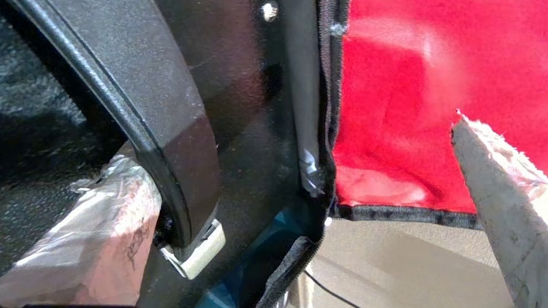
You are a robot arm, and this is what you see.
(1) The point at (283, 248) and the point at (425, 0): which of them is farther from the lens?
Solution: the point at (283, 248)
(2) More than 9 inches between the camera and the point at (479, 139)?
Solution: no
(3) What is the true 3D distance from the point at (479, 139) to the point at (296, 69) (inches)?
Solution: 3.7 inches
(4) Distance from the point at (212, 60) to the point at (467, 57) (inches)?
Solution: 4.8 inches
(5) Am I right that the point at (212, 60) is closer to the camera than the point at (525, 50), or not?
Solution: yes
